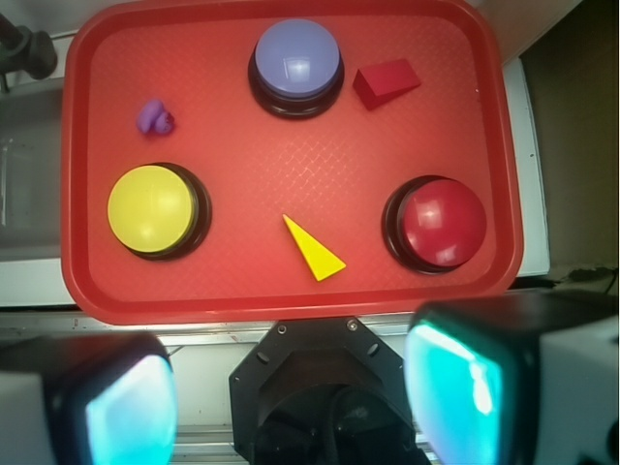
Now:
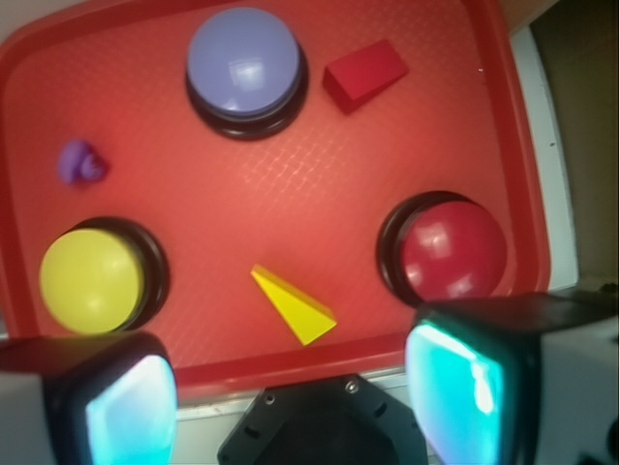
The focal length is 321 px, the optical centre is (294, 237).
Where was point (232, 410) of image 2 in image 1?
[249, 337]
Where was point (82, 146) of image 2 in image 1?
[160, 106]
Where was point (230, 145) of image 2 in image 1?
[275, 121]
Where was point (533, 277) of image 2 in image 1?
[509, 258]
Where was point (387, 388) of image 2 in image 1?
[381, 336]
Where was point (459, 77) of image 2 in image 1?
[460, 93]
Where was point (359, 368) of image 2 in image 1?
[360, 312]
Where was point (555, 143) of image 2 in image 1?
[534, 155]
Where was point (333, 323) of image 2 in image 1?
[343, 264]
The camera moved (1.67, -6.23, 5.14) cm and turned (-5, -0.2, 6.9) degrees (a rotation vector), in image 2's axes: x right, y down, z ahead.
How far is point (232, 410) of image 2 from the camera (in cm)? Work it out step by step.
Match in image 1: (249, 337)
Lens distortion: small
Corrected for the turn = (249, 337) rotated by (5, 0.2, -6.9) degrees = (262, 311)
Shift in y = 311 − 410 = -99 px
Pixels from centre = 311 − 237 = 74 px
Depth = (focal length × move down − pixels from centre × move ahead) ÷ shift = (321 × (-6.23) − 74 × 5.14) ÷ (-99) = (-1999.83 − 380.36) ÷ (-99) = -2380.19 ÷ (-99) = 24.0 cm
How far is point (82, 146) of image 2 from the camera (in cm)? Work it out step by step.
Match in image 1: (160, 106)
Lens distortion: too large to triangulate
Depth ≈ 21.5 cm
